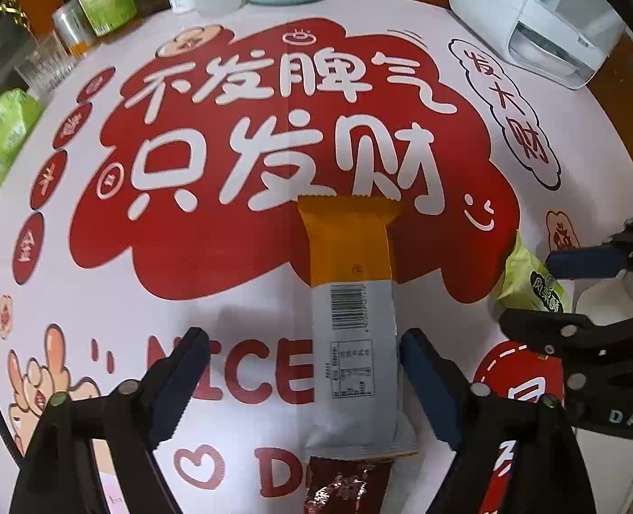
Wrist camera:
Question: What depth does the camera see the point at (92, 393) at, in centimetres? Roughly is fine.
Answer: 11 cm, roughly.

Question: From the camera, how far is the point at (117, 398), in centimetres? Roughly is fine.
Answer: Close to 6 cm.

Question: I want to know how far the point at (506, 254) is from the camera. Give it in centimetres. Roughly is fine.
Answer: The point at (506, 254) sits about 14 cm away.

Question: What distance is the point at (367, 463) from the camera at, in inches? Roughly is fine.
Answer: The depth is 4 in.

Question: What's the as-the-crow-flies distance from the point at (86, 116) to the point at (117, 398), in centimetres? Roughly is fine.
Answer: The distance is about 27 cm.

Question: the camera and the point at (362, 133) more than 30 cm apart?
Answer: no

